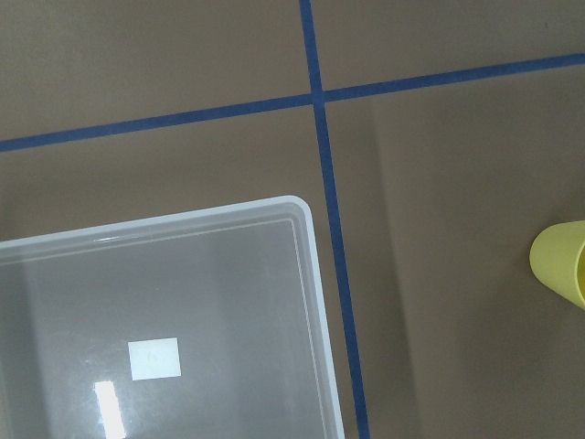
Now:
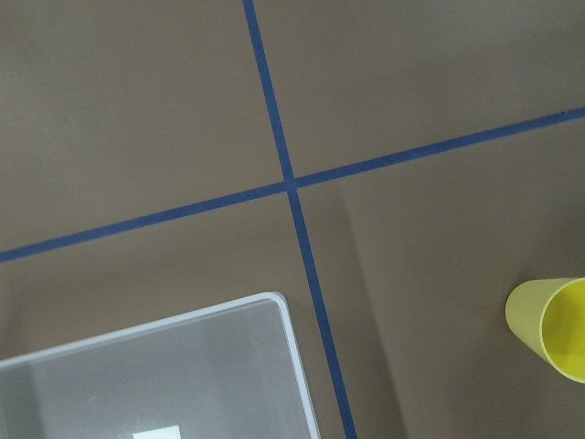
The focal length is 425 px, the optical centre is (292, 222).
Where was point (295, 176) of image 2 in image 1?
[324, 88]
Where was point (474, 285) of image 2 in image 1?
[501, 223]
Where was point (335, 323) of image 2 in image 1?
[350, 248]
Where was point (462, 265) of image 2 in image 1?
[490, 201]
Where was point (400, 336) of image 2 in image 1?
[417, 268]
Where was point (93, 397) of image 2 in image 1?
[89, 301]
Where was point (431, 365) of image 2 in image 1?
[445, 301]
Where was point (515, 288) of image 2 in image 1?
[543, 230]
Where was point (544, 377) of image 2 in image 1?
[560, 324]
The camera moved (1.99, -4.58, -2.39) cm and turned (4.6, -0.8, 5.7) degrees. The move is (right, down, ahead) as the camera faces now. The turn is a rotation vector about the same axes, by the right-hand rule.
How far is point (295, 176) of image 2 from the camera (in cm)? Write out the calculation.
Same point in image 1: (324, 88)
Lens distortion: small
With the camera's turn undone = (324, 88) rotated by (-4.6, 0.8, -5.7) degrees = (318, 122)
Parallax in y = 122 - 176 = -54 px
Pixels from centre = 122 - 222 = -100 px
Depth = (focal length * move down - pixels from centre * move ahead) / parallax = (425 * (-4.58) - (-100) * (-2.39)) / (-54) = (-1946.5 - 239) / (-54) = -2185.5 / (-54) = 40.5 cm
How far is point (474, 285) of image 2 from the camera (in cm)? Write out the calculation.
Same point in image 1: (501, 223)
Lens distortion: small
With the camera's turn undone = (501, 223) rotated by (-4.6, 0.8, -5.7) degrees = (509, 236)
Parallax in y = 236 - 285 = -49 px
Pixels from centre = 236 - 222 = 14 px
Depth = (focal length * move down - pixels from centre * move ahead) / parallax = (425 * (-4.58) - 14 * (-2.39)) / (-49) = (-1946.5 - (-33.46)) / (-49) = -1913.04 / (-49) = 39.0 cm
